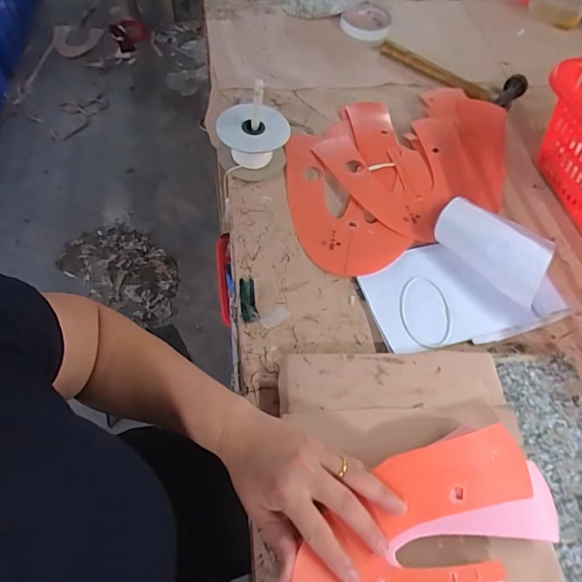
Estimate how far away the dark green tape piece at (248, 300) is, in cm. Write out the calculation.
Opposite edges: (244, 278), (250, 322)
Physical size ~ 5.0 cm
Size in pixels = sqrt((250 - 244)**2 + (322 - 278)**2) = 44 px
Focal length ~ 450 px
Depth = focal length * physical size / size in pixels = 450 * 5.0 / 44 = 51.1 cm
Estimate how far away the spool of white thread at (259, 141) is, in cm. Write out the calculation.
Opposite edges: (251, 102), (251, 181)
Physical size ~ 10.4 cm
Size in pixels = 181 - 102 = 79 px
Depth = focal length * physical size / size in pixels = 450 * 10.4 / 79 = 59.2 cm
